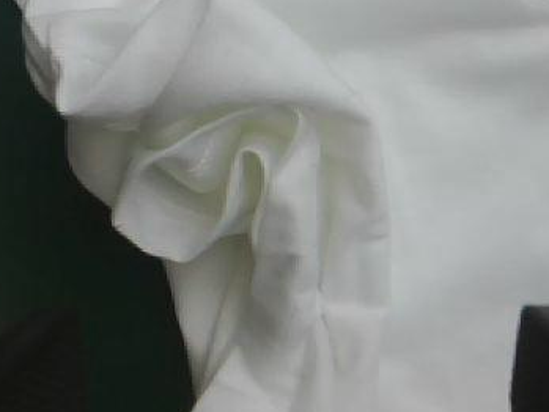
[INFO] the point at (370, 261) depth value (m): 0.258
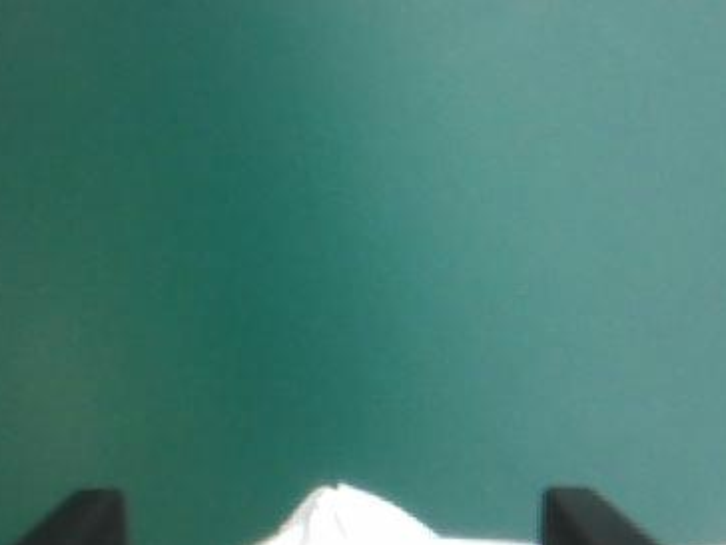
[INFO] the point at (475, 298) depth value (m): 0.244
